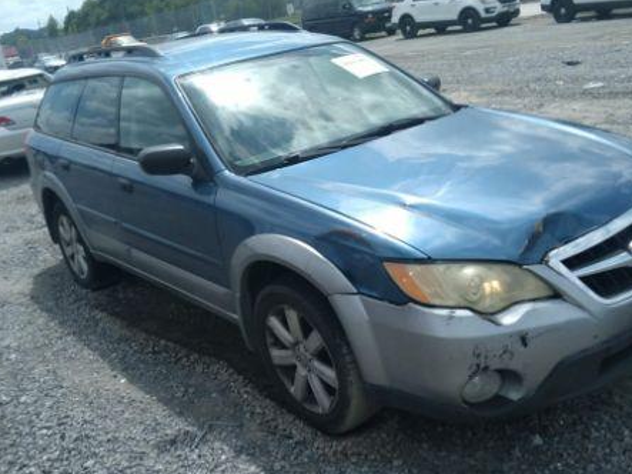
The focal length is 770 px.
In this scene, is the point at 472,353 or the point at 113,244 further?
the point at 113,244

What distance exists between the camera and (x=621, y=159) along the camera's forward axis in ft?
11.8

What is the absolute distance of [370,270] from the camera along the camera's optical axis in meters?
3.03

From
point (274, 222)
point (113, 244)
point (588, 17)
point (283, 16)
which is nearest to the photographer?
point (274, 222)

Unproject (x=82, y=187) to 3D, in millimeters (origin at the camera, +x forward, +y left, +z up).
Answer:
(5308, 1612, 338)

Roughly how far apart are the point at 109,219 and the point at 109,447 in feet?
5.73

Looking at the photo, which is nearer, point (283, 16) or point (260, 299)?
point (260, 299)

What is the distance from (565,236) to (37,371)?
132 inches

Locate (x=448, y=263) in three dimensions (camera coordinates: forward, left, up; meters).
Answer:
(2.91, -0.50, -0.10)

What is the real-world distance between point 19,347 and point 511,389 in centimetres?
361

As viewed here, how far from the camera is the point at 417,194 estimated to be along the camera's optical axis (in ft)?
10.8

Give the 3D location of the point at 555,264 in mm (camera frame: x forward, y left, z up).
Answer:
(2912, -902, -105)

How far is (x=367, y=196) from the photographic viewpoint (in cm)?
332

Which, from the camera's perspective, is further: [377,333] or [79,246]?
[79,246]

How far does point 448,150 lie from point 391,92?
0.96 m

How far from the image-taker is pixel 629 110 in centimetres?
935

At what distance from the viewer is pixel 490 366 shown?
2.85 m

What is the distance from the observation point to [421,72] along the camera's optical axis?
17.0 m

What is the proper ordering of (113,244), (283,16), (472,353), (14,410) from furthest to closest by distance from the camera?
(283,16) → (113,244) → (14,410) → (472,353)

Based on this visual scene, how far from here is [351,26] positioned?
2952cm

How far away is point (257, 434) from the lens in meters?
3.70

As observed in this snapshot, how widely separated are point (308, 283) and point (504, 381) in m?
0.93

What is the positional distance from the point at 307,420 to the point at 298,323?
1.68 ft
